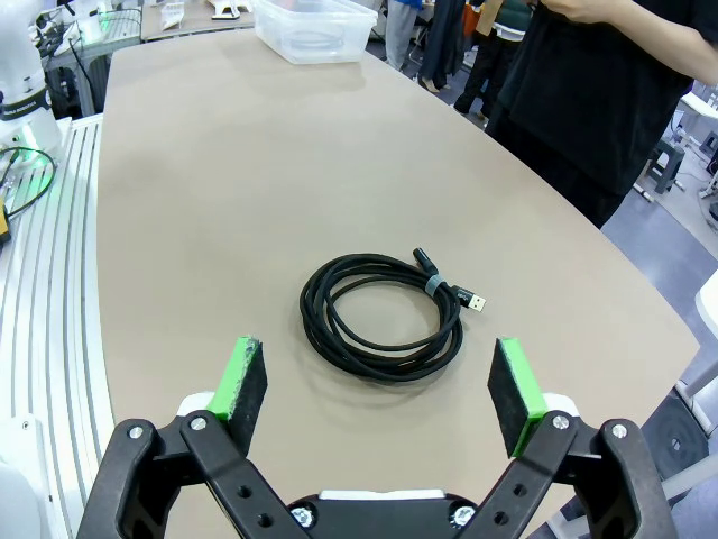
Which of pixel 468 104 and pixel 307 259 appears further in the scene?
pixel 468 104

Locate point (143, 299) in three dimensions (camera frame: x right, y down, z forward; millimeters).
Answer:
(-194, 18, 325)

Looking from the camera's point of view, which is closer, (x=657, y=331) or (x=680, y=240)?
(x=657, y=331)

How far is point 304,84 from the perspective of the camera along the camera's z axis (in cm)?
68.0

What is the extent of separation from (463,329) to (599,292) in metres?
0.196

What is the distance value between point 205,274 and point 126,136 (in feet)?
1.084

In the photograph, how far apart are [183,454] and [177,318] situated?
25.5cm

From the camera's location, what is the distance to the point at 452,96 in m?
3.174

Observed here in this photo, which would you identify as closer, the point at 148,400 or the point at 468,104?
the point at 148,400

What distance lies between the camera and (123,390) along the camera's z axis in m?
0.267

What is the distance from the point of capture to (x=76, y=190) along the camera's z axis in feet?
2.062

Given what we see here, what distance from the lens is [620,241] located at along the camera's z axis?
80.82 inches

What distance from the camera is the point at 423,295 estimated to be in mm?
372

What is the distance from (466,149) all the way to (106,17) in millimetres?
2318

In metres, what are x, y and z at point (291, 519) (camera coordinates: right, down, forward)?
(-0.013, 0.045, 0.066)

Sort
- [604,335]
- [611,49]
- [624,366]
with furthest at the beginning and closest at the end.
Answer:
[611,49], [604,335], [624,366]

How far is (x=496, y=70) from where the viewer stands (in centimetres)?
257.9

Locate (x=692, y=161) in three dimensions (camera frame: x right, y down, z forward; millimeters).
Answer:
(3953, -1395, 3471)

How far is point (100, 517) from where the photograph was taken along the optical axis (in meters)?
0.061

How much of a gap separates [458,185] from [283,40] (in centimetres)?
51.0

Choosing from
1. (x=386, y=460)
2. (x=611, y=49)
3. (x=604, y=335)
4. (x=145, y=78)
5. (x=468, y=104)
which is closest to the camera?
(x=386, y=460)

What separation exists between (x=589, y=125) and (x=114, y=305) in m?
0.725

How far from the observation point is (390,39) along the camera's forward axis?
270.1 cm
